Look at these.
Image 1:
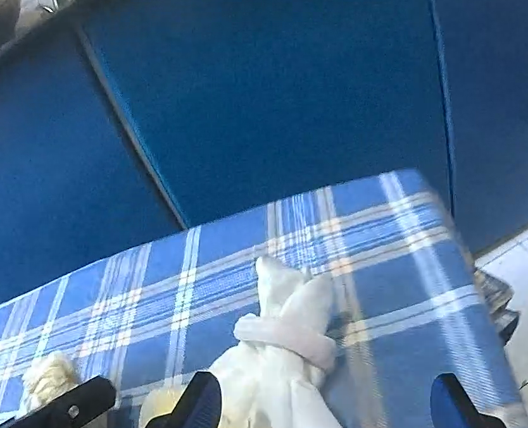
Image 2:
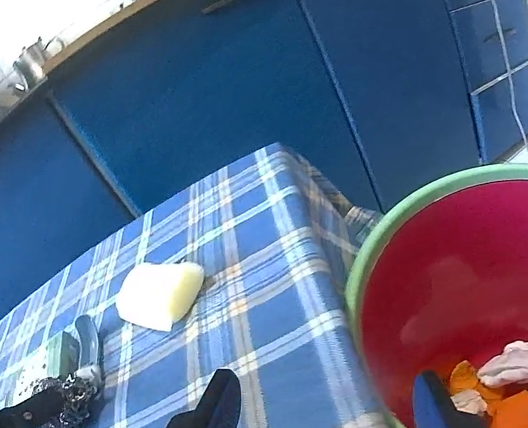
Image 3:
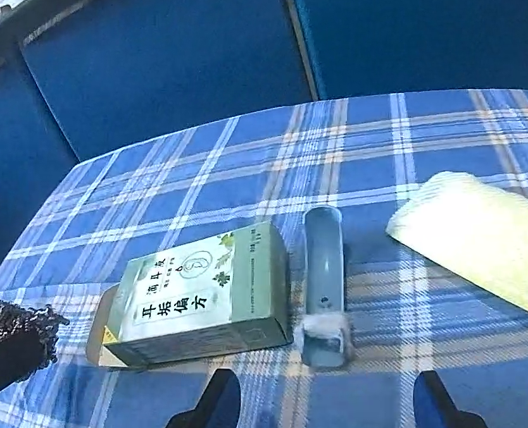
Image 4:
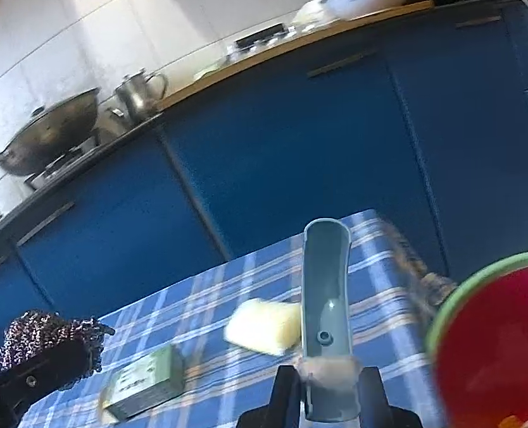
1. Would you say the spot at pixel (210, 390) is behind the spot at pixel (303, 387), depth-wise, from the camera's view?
Yes
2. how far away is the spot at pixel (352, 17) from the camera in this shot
75.6 cm
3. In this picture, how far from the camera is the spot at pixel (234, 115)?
71.4 cm
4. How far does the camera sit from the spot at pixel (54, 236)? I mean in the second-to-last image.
33.8 cm
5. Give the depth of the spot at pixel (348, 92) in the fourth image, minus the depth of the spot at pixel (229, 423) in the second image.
64.3 cm
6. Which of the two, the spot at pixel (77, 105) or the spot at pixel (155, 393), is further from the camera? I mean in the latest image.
The spot at pixel (77, 105)
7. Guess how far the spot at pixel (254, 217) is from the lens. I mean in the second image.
33.2 cm
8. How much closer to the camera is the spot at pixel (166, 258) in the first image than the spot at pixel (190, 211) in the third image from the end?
11.4 cm
